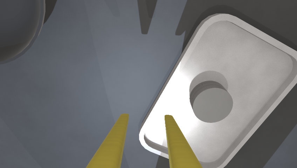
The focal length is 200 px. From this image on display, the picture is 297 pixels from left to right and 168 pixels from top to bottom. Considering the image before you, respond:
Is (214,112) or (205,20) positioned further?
(214,112)

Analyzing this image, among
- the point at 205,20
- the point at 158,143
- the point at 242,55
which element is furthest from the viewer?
the point at 158,143

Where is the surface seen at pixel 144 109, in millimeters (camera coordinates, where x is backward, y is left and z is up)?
(-286, 6, -36)

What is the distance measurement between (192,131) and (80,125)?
0.169m

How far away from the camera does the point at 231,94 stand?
272 millimetres

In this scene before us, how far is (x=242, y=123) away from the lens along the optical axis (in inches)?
11.39

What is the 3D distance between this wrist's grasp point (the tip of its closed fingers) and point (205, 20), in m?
0.137

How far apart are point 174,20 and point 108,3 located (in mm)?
80

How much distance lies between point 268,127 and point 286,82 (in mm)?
75

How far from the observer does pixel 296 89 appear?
27.0 cm

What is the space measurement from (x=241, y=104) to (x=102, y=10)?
22.2cm

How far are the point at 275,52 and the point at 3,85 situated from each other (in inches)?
14.29

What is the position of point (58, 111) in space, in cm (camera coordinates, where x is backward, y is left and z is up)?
(-28.9, 13.1, -4.0)

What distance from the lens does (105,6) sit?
23.3 cm

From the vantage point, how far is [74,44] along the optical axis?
0.251 metres

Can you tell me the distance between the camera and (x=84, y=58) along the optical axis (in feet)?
0.847

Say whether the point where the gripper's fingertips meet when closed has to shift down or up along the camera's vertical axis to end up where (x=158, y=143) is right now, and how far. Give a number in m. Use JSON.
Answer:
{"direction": "down", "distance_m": 0.065}

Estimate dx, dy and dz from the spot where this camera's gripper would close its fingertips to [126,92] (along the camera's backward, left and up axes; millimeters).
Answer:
(-111, 29, 15)

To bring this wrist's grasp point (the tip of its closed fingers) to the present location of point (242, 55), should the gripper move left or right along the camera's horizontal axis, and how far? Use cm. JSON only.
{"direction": "right", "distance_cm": 12.0}

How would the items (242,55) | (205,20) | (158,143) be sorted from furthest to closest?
(158,143) > (242,55) > (205,20)

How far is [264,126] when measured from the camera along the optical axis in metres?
0.294

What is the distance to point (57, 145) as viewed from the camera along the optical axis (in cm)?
31.4

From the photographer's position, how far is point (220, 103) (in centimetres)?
25.0

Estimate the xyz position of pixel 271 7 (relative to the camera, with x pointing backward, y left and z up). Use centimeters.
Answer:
(-23.1, -14.4, 9.0)

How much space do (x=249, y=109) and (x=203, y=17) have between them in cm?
14.7
